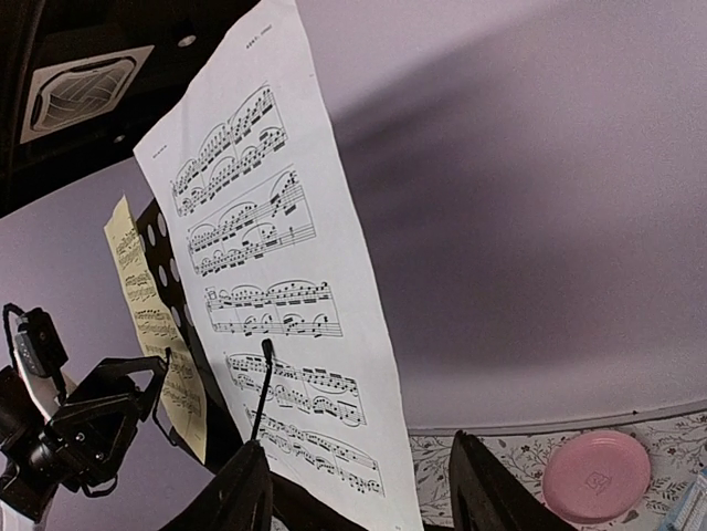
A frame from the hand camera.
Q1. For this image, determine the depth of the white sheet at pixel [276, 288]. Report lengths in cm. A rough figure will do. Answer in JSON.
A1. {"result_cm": 20}

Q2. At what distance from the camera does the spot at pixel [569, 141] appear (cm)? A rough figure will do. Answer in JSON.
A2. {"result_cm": 45}

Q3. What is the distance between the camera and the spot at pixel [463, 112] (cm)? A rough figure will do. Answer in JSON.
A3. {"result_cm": 51}

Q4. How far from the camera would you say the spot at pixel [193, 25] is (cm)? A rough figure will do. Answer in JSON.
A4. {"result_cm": 233}

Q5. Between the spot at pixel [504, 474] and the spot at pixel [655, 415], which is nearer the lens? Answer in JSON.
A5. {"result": "spot at pixel [504, 474]"}

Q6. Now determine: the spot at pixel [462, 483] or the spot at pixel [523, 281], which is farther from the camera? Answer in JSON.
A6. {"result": "spot at pixel [523, 281]"}

